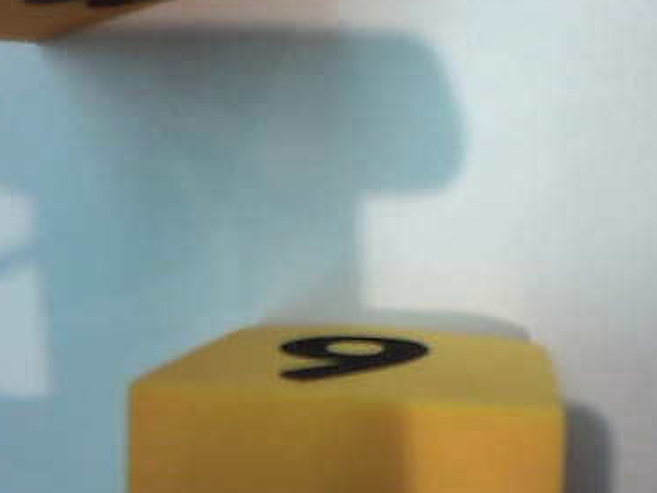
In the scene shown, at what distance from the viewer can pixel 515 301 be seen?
5.20 inches

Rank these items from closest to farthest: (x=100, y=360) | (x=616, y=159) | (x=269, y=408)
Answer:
(x=269, y=408)
(x=616, y=159)
(x=100, y=360)

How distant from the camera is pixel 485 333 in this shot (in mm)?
134

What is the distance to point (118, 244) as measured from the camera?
0.141m

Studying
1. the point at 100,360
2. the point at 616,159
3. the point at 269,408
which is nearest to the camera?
the point at 269,408

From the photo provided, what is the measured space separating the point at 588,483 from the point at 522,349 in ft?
0.101

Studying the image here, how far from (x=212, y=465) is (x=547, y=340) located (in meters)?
0.063

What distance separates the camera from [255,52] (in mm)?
130

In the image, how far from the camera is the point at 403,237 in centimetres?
13.3

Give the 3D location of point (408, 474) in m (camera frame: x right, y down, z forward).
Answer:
(0.009, 0.025, 0.091)

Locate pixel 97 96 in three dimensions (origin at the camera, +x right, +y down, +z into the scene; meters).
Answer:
(-0.037, -0.024, 0.136)

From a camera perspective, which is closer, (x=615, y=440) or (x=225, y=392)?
(x=225, y=392)

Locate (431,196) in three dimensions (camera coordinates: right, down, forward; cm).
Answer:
(1.7, -0.8, 13.1)

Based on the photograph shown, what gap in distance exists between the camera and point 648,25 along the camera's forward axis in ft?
0.391

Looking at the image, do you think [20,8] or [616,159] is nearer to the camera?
[20,8]

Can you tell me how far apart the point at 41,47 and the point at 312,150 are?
0.046m

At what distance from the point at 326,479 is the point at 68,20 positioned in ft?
0.249

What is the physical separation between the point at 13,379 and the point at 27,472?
0.017m

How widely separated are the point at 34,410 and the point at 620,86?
0.114 m

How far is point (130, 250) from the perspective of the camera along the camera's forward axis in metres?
0.141

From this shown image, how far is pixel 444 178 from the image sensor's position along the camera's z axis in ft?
0.425

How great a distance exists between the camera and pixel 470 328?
13.4cm

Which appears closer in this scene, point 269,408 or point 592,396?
point 269,408
